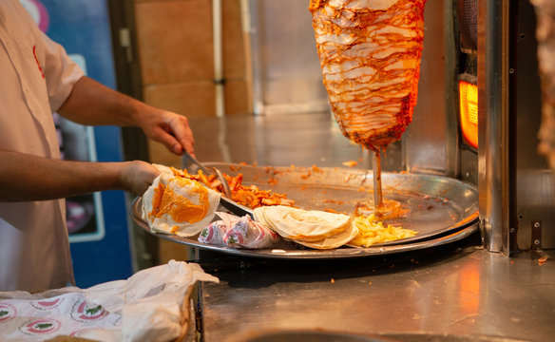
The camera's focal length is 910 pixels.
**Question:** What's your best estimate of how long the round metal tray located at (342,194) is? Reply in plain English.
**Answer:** About 0.81 m, I think.

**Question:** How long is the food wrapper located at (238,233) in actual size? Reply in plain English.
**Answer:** Looks like 0.14 m.

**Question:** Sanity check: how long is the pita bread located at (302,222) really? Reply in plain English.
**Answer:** around 0.18 m

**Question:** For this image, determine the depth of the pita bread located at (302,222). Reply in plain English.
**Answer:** I'd estimate 1.76 m.

